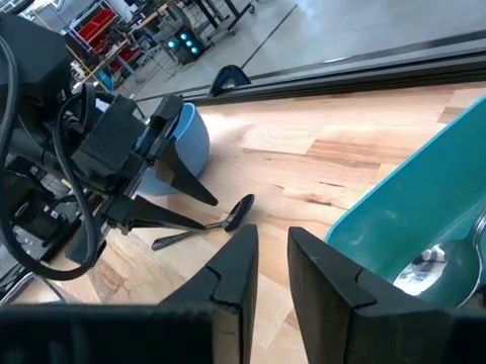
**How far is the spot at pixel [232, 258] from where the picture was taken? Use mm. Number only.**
78

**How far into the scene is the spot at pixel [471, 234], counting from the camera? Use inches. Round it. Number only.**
7

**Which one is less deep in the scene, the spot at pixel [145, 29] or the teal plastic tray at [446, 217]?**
teal plastic tray at [446, 217]

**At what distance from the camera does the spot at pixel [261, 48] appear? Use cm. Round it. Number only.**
352

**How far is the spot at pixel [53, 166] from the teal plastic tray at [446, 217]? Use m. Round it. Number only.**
0.31

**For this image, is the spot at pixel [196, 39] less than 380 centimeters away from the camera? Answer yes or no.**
No

